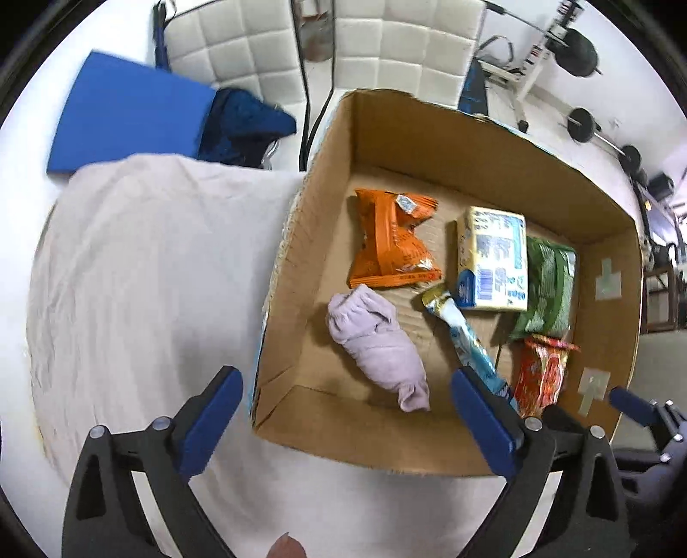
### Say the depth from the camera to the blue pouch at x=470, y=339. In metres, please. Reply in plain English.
Along the camera's viewing axis, the blue pouch at x=470, y=339 is 0.199m out.

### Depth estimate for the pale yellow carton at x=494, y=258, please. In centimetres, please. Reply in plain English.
The pale yellow carton at x=494, y=258 is at a depth of 19.6cm.

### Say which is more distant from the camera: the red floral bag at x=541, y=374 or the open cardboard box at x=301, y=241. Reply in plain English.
Between the open cardboard box at x=301, y=241 and the red floral bag at x=541, y=374, the one that lies farther from the camera is the red floral bag.

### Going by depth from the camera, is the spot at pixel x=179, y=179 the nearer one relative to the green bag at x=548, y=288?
no

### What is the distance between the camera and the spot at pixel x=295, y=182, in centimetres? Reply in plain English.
The spot at pixel x=295, y=182 appears at a camera distance of 25.7cm.

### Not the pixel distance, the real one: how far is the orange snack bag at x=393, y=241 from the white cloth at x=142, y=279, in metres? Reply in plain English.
The distance from the orange snack bag at x=393, y=241 to the white cloth at x=142, y=279 is 0.277m.

